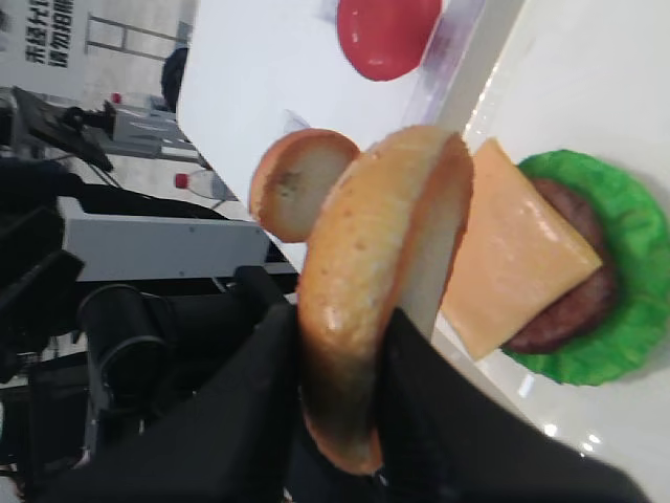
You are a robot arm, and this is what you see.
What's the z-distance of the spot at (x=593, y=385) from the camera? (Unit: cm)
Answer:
approximately 26.1 centimeters
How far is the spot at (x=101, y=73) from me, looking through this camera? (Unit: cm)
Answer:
approximately 315.3 centimeters
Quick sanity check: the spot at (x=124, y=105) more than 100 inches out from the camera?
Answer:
no
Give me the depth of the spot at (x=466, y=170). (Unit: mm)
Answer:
approximately 139 millimeters
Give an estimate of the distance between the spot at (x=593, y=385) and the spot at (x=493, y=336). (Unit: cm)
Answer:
approximately 5.3 centimeters
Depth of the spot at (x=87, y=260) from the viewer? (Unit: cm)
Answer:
approximately 92.6 centimeters
